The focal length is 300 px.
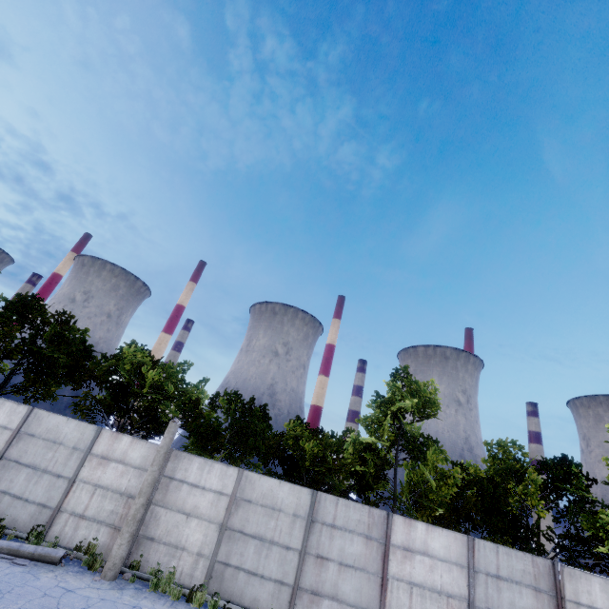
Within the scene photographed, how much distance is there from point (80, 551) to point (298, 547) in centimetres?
738

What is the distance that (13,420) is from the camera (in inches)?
476

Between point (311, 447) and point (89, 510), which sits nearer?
point (89, 510)

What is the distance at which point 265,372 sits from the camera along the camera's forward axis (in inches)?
3145

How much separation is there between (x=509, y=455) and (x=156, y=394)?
2037 centimetres

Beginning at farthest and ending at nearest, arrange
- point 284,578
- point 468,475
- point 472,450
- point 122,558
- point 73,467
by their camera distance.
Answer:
point 472,450, point 468,475, point 73,467, point 284,578, point 122,558

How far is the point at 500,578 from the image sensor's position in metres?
10.5

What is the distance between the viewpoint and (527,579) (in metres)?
10.5

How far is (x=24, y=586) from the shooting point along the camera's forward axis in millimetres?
7785

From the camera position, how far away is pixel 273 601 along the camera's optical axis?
32.6 feet

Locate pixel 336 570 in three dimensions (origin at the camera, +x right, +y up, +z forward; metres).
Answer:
(1.09, -9.12, 10.44)

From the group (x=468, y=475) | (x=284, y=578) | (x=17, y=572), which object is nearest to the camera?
(x=17, y=572)

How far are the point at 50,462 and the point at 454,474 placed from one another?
1576cm

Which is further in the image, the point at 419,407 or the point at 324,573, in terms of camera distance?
the point at 419,407

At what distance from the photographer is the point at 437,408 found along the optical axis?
50.1 feet

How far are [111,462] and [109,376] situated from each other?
7.18m

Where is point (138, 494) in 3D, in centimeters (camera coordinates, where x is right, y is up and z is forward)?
(-557, -637, 1022)

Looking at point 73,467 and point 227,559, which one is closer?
point 227,559

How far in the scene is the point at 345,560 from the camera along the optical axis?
10.6m

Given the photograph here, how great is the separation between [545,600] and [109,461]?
1608 centimetres

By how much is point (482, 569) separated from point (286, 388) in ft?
234

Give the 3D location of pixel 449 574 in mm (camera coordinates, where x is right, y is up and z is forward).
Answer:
(5015, -9323, 10523)

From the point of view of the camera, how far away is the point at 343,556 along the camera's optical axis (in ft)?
34.9
